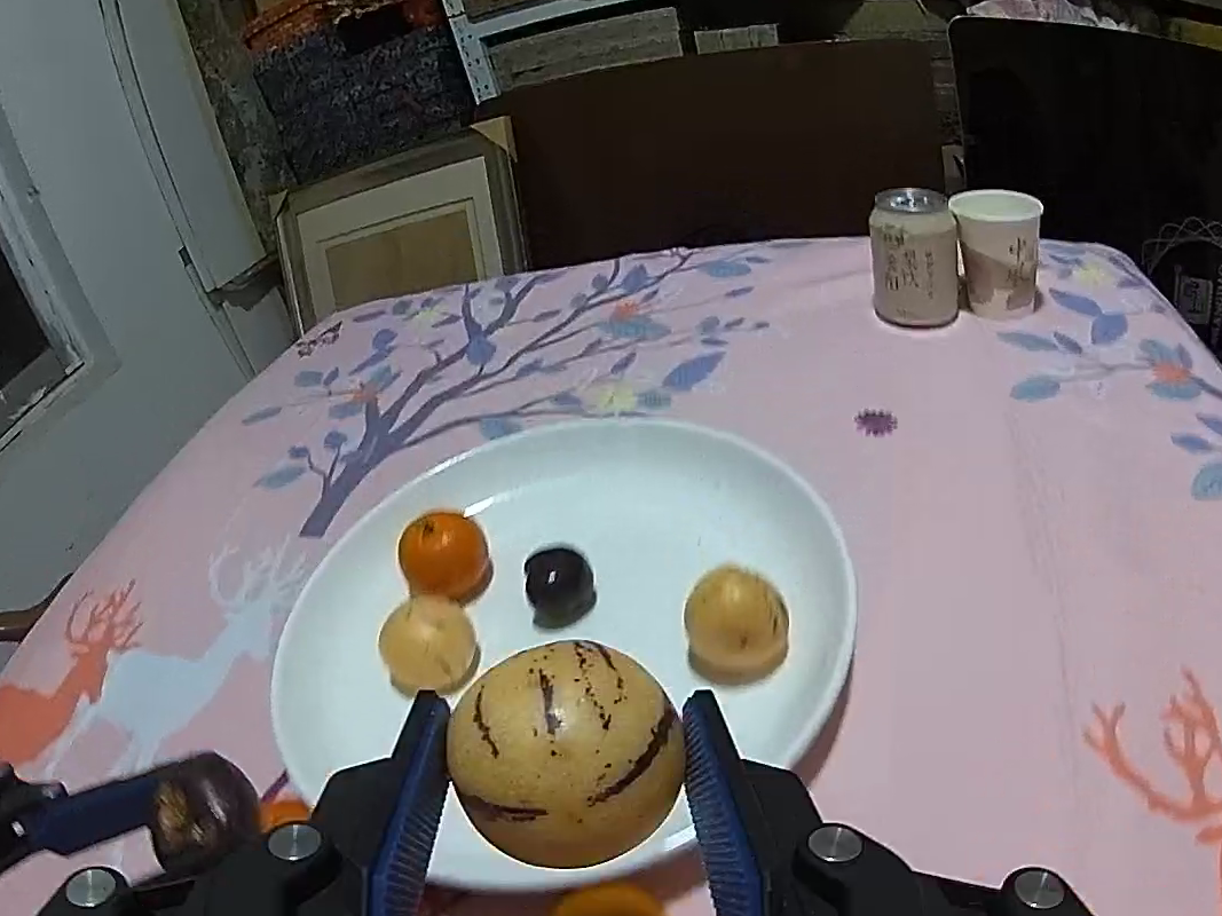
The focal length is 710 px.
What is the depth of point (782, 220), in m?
1.193
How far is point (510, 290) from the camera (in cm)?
67.2
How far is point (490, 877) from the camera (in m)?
0.204
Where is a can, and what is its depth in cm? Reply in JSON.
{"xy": [909, 224], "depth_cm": 40.4}
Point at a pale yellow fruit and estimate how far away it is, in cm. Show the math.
Location: (426, 638)
Edge pixels: (378, 646), (475, 641)
Size in the image = √((475 - 378)² + (646 - 641)²) = 97 px
True size ≈ 4.3 cm
Depth = focal length · true size / size in the image = 710 · 4.3 / 97 = 31.5 cm
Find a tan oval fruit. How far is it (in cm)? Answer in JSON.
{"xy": [566, 741], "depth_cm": 10.7}
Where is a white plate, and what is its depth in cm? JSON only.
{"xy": [655, 498], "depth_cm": 36.4}
